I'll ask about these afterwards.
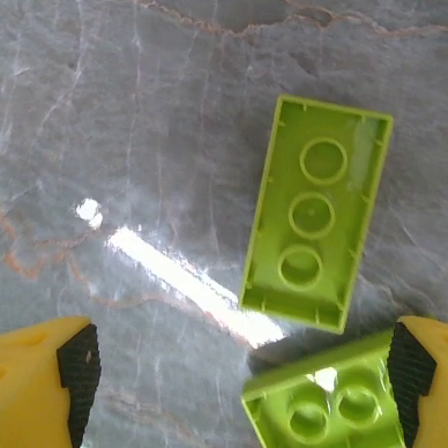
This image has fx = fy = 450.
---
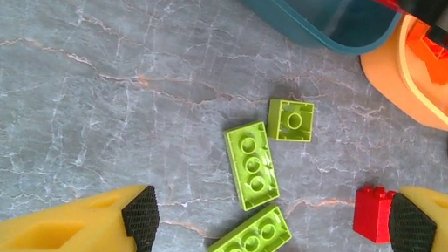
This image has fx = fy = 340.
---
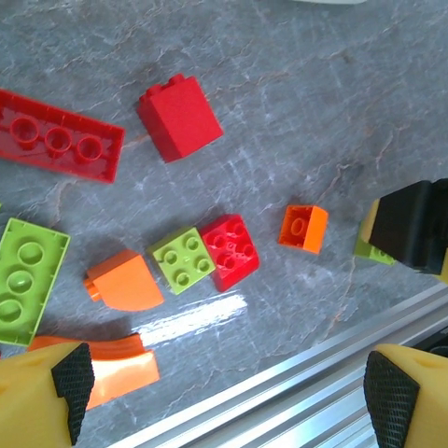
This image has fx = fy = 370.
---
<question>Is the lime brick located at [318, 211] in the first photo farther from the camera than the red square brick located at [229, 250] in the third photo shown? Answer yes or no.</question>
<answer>No</answer>
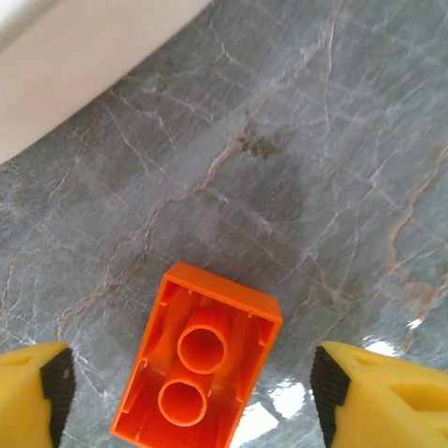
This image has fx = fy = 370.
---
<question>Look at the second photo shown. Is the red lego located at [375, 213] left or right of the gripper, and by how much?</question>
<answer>9.1 cm to the right</answer>
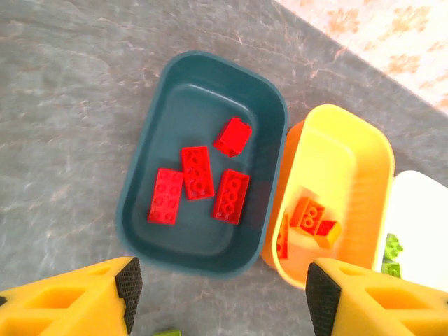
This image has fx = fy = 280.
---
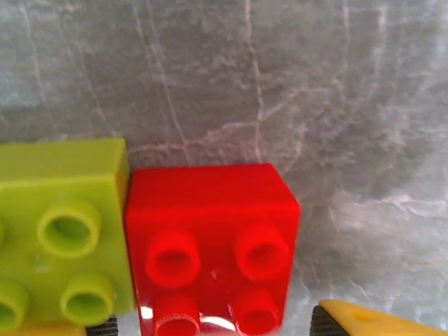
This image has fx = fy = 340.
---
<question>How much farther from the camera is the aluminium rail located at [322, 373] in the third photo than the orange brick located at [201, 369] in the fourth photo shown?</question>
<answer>21.8 cm</answer>
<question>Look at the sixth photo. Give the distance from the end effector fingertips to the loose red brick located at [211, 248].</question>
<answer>Roughly 3.7 cm</answer>
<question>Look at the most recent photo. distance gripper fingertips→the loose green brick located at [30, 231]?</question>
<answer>Roughly 5.5 cm</answer>
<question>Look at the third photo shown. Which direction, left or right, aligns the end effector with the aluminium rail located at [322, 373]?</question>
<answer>Right</answer>
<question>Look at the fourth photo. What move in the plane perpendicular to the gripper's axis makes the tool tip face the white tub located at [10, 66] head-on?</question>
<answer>3.1 cm to the left / 6.9 cm up</answer>
